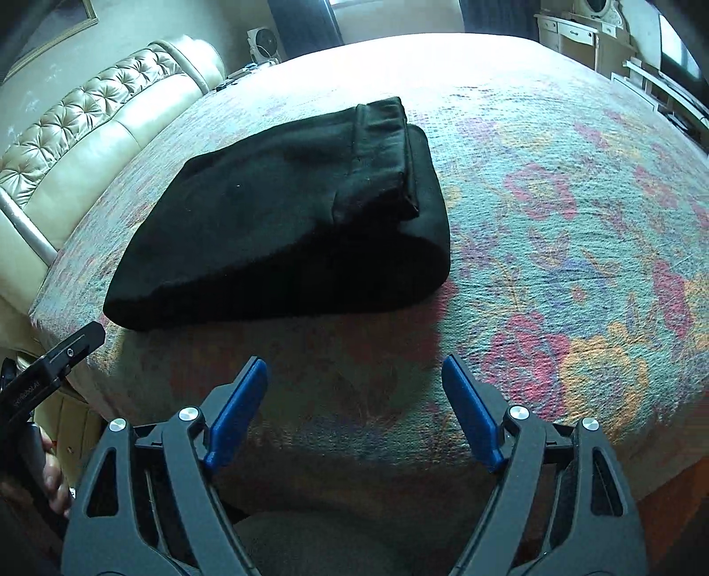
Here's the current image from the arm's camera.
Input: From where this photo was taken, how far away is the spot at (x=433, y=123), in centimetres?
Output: Roughly 29.4 centimetres.
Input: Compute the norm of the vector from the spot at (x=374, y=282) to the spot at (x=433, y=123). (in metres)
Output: Roughly 0.262 metres.
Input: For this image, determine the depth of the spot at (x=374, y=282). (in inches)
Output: 6.2 inches.
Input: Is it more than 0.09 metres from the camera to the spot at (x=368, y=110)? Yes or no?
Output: yes
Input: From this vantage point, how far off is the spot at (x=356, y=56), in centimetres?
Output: It's 74.1 centimetres away.
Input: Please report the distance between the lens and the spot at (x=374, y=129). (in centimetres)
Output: About 18.1 centimetres.
